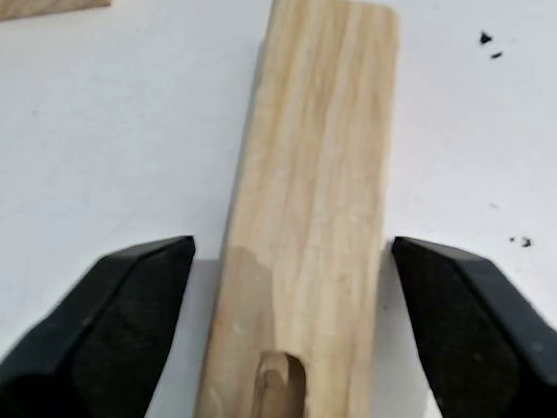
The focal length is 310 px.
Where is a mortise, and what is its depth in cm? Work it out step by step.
Position in the image: (279, 395)
Opposite edges: (252, 408), (303, 415)
Apparent size = sqrt((303 - 252)^2 + (415 - 408)^2) = 51 px
Real size: about 1.1 cm
Depth = focal length * real size / apparent size = 310 * 1.1 / 51 = 6.7 cm
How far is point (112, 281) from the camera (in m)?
0.064
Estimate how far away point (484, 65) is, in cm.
10.7
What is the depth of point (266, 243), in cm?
7.7
